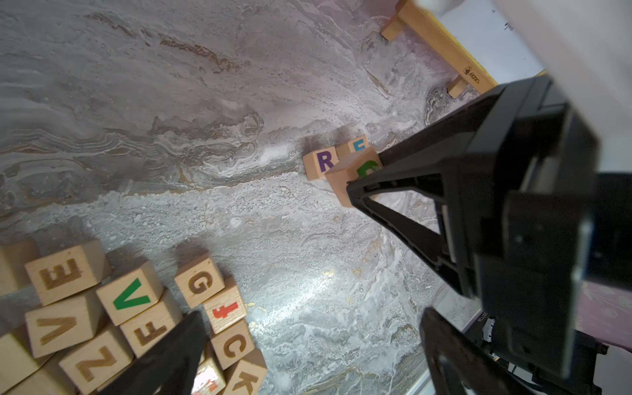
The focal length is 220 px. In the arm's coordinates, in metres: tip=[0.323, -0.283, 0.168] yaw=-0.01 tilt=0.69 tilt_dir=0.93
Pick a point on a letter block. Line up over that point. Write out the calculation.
Letter block: at (66, 272)
Spot straight below the gripper: (249, 255)
Error right in the picture ~ -0.129 m
Error up in the picture ~ 0.005 m (measured parallel to the ground, though from here the point appears below the landing spot)
Picture right, in the arm's axes = (cos(yaw), sin(yaw)) = (cos(-0.01), sin(-0.01)) = (1.000, -0.010)
Picture up, in the arm's axes = (-sin(yaw), cos(yaw)) = (0.010, 1.000)
Move = error right * picture right + error up * picture up = -0.129 * (1.000, -0.010) + 0.005 * (0.010, 1.000) = (-0.129, 0.006) m
New position = tip + move = (0.323, -0.283) + (-0.129, 0.006) = (0.194, -0.277) m
Distance to move = sqrt((-0.129)**2 + 0.006**2) = 0.129 m
Lined up to begin with (within 0.02 m)? 0.129 >= 0.02, so no
